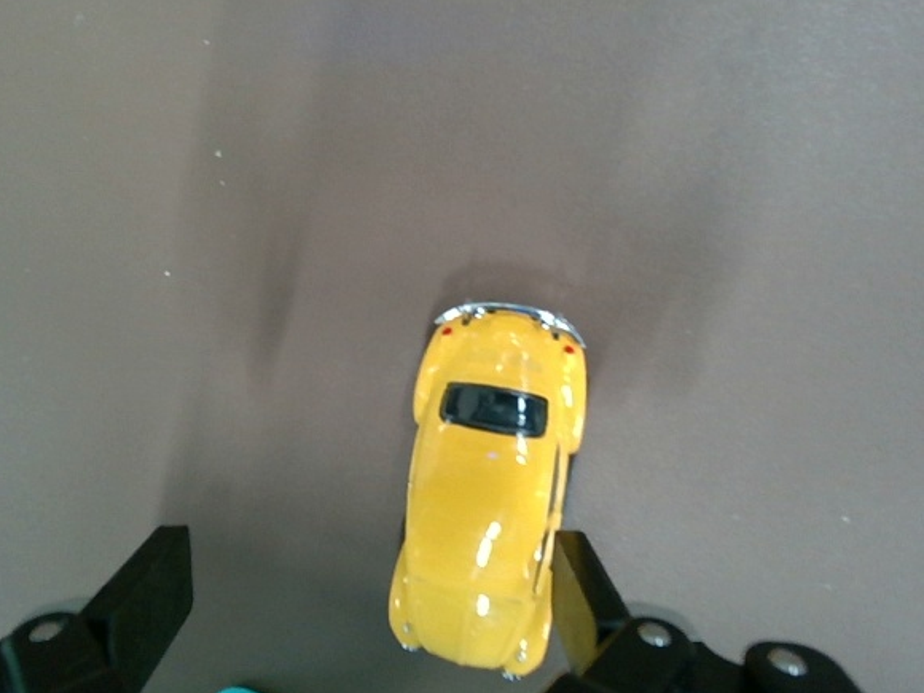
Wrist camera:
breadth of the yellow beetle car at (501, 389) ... 4.0 centimetres
